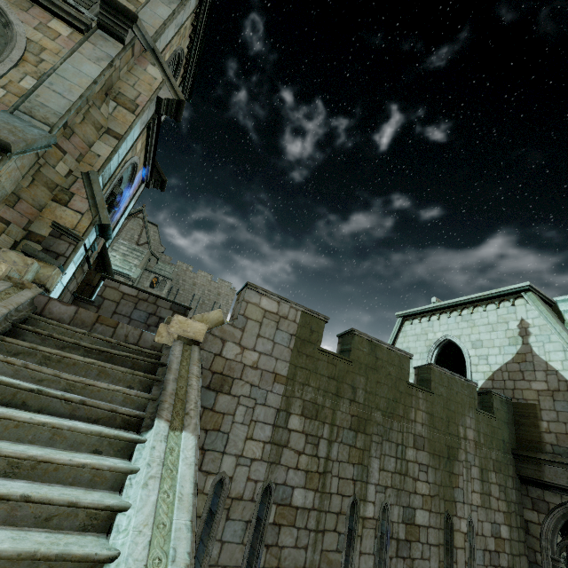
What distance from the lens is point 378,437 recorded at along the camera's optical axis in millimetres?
7145

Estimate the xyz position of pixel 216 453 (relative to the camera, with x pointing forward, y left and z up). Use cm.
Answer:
(529, 126, -317)

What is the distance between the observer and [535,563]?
27.5ft

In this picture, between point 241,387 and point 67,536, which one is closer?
point 67,536

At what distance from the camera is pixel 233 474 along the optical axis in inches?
210

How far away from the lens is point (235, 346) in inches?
237

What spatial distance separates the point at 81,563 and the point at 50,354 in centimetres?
260

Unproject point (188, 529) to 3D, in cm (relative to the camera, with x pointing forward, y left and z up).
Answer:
(260, 87, -225)

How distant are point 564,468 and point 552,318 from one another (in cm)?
481

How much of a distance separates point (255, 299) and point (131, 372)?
2.97 m

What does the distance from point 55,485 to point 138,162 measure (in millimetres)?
9861

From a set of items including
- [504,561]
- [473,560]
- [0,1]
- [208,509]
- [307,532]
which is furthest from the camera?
[504,561]

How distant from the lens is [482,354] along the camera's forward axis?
39.1ft

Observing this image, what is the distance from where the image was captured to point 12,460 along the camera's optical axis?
2.59 metres

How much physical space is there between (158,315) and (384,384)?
6899 mm

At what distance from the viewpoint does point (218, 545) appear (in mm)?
4918

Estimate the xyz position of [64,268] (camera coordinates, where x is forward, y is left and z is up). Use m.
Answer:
(6.02, 4.66, 0.33)

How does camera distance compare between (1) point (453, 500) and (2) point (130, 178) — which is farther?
(2) point (130, 178)

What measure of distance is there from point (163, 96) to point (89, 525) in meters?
9.94

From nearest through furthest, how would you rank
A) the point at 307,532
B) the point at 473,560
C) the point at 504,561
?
the point at 307,532 < the point at 473,560 < the point at 504,561

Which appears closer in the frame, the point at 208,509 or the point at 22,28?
the point at 208,509

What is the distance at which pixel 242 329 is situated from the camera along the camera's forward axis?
6.20m

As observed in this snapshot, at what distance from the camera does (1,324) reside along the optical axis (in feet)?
12.8
